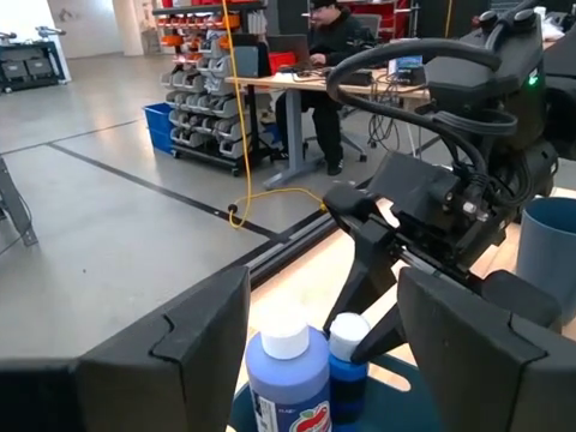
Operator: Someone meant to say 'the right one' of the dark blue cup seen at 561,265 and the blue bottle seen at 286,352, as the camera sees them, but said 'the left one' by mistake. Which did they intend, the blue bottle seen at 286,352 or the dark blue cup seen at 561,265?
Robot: the dark blue cup
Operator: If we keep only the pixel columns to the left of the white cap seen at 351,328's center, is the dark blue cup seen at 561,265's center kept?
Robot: no
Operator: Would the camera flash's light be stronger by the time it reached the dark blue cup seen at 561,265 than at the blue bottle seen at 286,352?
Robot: no
